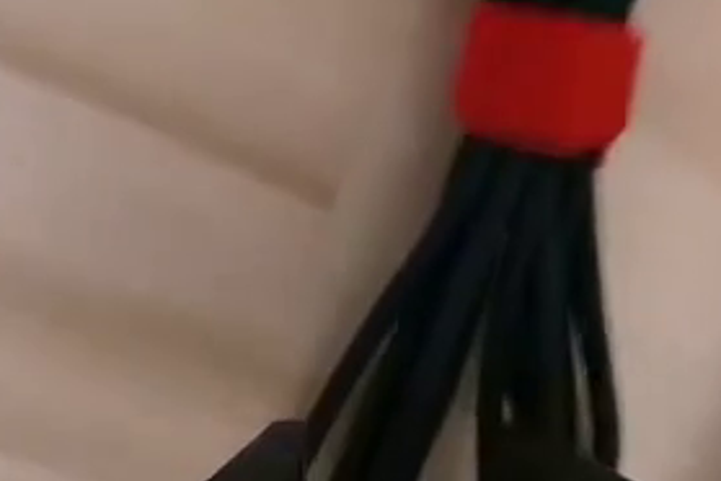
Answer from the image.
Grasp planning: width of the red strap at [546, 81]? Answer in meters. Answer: Just about 0.023 m.
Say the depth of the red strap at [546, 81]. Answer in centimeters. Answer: 11.2 cm or so.
